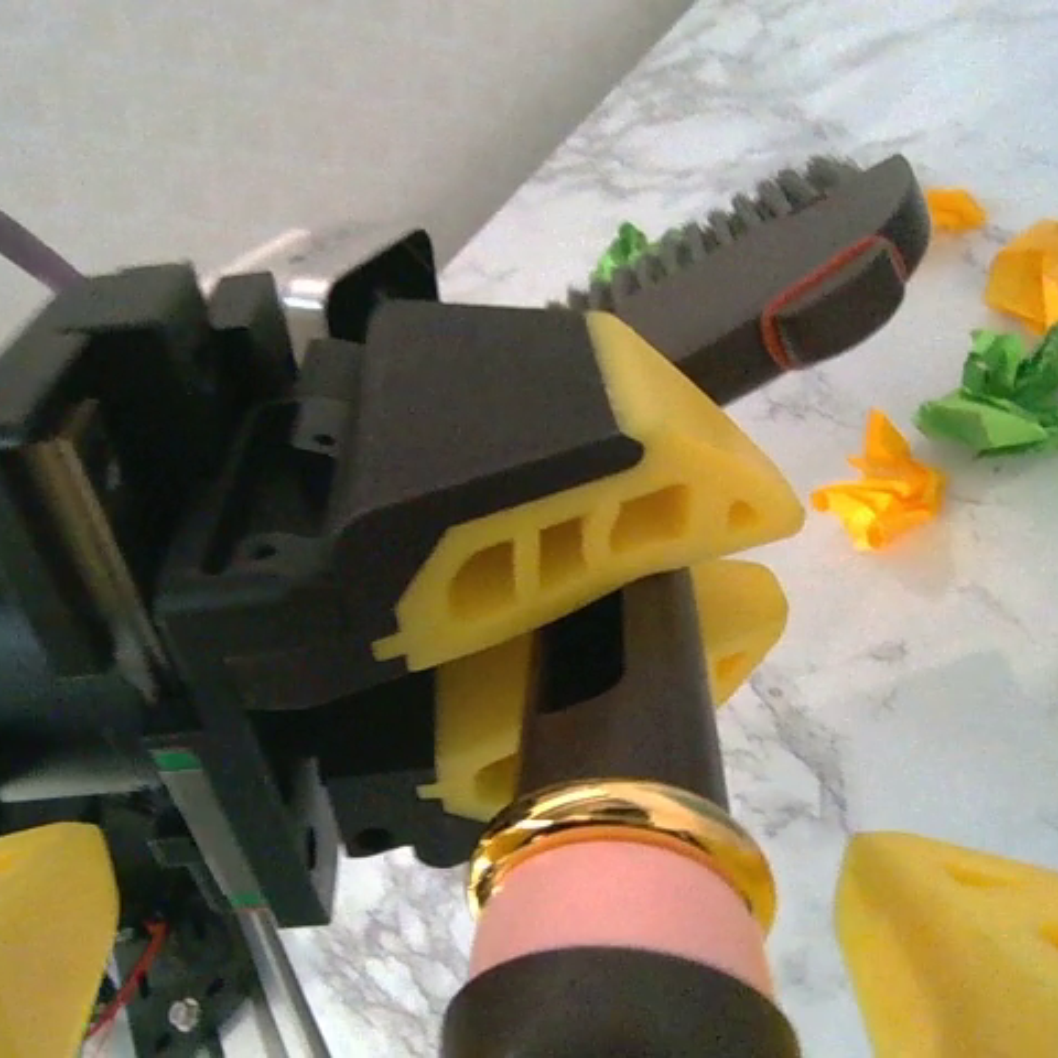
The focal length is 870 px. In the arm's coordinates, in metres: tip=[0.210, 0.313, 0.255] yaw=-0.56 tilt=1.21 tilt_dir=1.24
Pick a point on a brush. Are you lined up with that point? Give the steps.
Brush: at (613, 684)
Going straight down, the gripper lands: below the picture
Offset right in the picture: about 0.018 m
Offset up in the picture: about 0.018 m
Picture right, in the arm's axes = (cos(yaw), sin(yaw)) = (cos(-0.56), sin(-0.56)) = (0.847, -0.531)
Picture up, in the arm's axes = (-sin(yaw), cos(yaw)) = (0.531, 0.847)
Move = offset right * picture right + offset up * picture up = 0.018 * (0.847, -0.531) + 0.018 * (0.531, 0.847) = (0.025, 0.006) m
New position = tip + move = (0.210, 0.313) + (0.025, 0.006) = (0.235, 0.319) m
Length of the move = sqrt(0.025^2 + 0.006^2) = 0.026 m
Lined up (within 0.02 m)? 0.026 >= 0.02, so no
